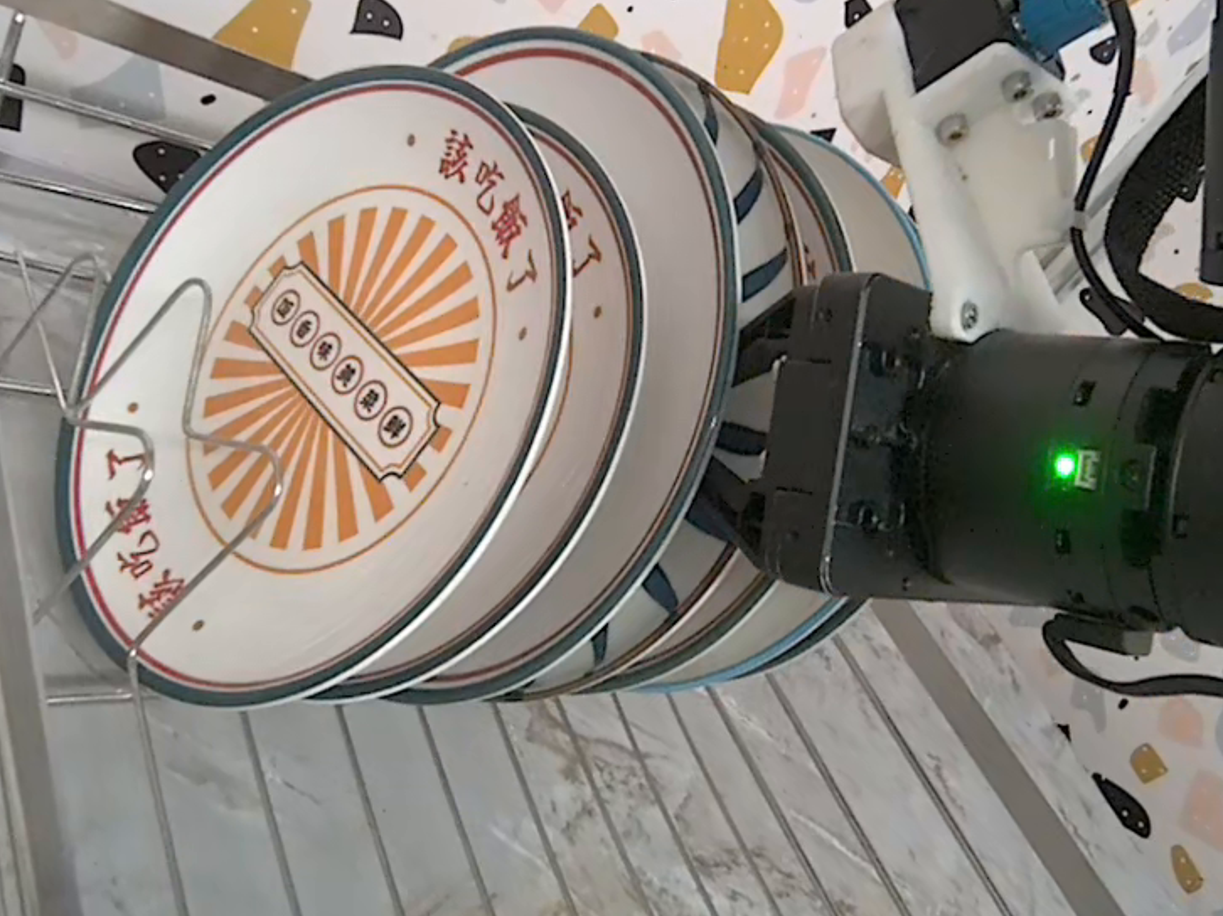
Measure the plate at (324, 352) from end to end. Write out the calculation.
True size ~ 18.0 cm
Edges: (155, 686), (473, 87)
Size in the image = sqrt((473 - 155)**2 + (686 - 87)**2) = 678 px
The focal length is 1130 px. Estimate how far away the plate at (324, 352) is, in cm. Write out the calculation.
Depth = focal length * true size / size in the image = 1130 * 18.0 / 678 = 30.0 cm
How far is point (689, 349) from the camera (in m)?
0.304
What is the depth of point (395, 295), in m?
0.327
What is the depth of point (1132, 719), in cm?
75.0
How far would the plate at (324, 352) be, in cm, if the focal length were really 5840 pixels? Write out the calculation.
Depth = focal length * true size / size in the image = 5840 * 18.0 / 678 = 155.0 cm
